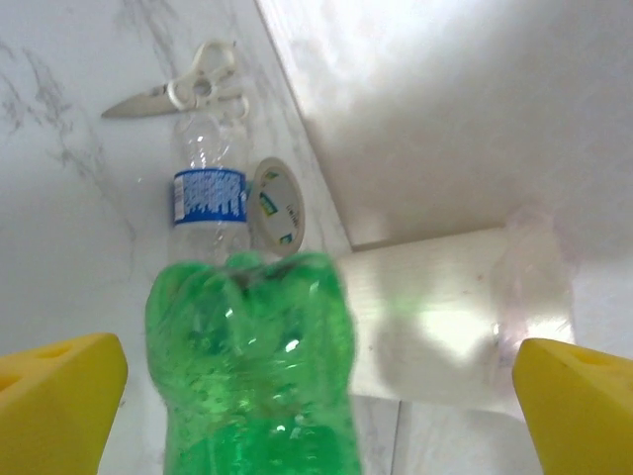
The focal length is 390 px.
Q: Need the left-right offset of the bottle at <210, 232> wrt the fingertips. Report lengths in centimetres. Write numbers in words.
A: Eight centimetres to the left
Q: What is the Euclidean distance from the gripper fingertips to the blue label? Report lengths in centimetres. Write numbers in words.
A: Twenty-two centimetres
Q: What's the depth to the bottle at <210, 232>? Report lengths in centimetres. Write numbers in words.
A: Twenty-nine centimetres
